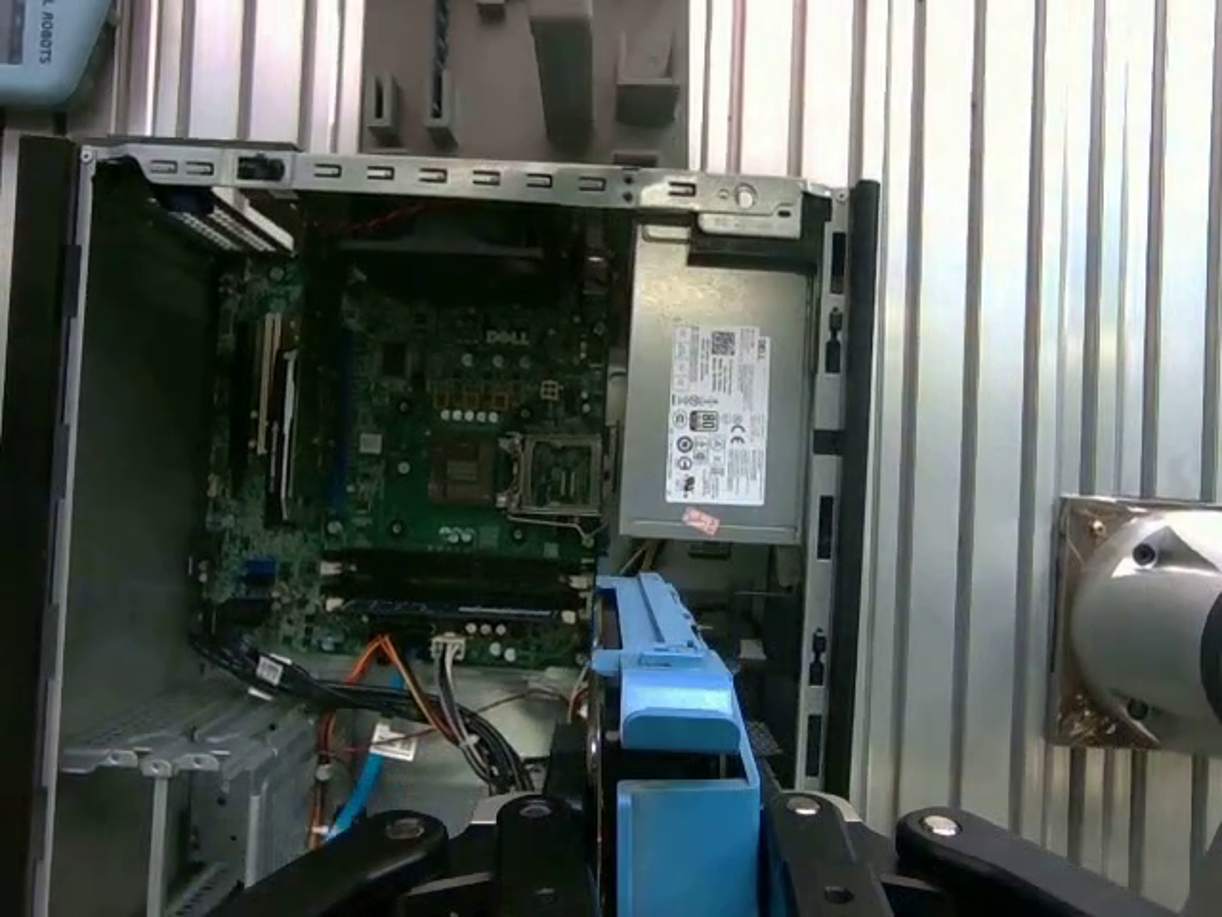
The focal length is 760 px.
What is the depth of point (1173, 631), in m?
0.41
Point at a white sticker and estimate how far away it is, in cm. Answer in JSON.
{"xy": [718, 363], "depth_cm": 32.8}
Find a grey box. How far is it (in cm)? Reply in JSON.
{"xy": [676, 295], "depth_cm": 32.9}
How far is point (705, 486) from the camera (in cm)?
32.8
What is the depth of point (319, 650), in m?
0.46
